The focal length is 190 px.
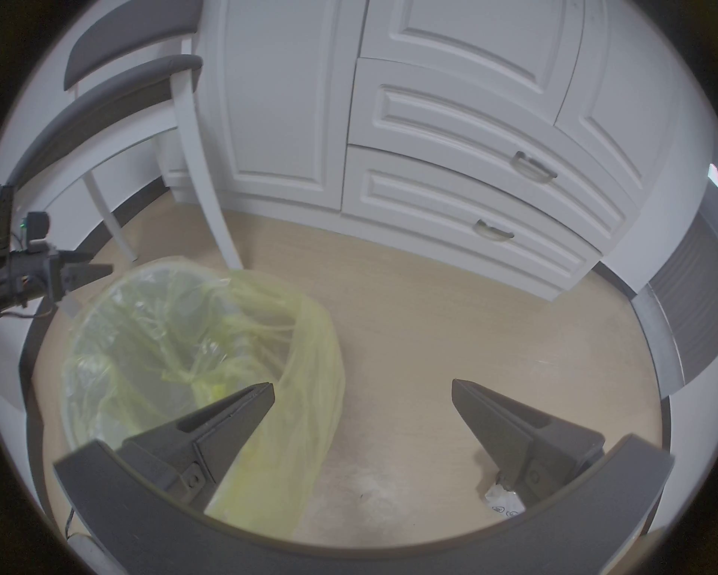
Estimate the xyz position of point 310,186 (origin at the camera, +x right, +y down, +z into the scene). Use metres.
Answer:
(-0.128, -0.266, 0.467)

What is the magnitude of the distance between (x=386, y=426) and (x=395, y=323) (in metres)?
0.206

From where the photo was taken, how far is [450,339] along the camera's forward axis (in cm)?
40.3

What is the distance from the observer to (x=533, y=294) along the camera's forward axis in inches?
21.24

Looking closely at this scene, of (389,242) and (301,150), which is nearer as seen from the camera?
(301,150)

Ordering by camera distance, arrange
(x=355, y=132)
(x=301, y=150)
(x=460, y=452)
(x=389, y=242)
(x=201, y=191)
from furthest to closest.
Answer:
(x=389, y=242)
(x=301, y=150)
(x=355, y=132)
(x=460, y=452)
(x=201, y=191)

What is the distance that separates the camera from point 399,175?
39.5 cm

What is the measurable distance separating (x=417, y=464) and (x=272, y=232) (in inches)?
25.87

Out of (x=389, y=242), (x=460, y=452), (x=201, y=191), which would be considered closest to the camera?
(x=201, y=191)

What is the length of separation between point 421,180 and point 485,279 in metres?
0.369

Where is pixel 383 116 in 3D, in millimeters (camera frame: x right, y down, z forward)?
(48, -336, 304)

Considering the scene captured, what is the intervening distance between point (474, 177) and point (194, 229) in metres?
0.827

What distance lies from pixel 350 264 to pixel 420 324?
231 mm

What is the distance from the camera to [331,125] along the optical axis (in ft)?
1.110

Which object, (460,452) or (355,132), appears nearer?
(460,452)

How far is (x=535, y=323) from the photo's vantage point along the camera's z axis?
464mm

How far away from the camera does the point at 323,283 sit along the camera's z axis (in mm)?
453

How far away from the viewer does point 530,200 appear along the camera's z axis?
1.082 ft

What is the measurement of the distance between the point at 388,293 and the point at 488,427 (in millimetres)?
405

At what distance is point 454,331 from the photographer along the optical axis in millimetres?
418

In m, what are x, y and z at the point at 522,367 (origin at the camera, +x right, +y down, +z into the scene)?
(0.406, 0.198, 0.372)

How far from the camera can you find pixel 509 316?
467 millimetres
